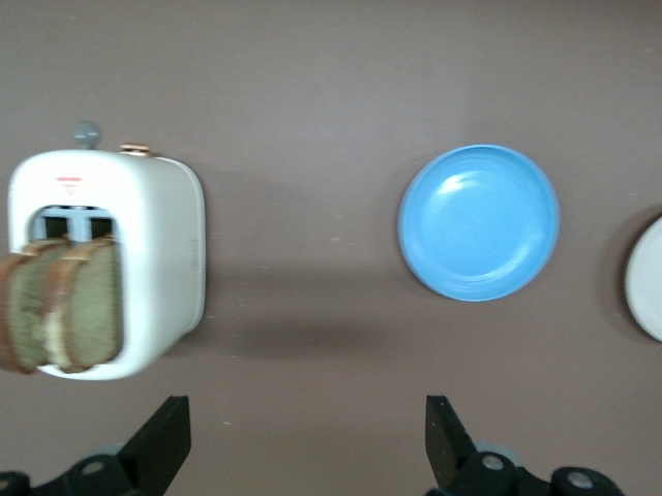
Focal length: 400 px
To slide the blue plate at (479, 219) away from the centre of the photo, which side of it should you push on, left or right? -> left
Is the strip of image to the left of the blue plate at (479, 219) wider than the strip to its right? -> yes
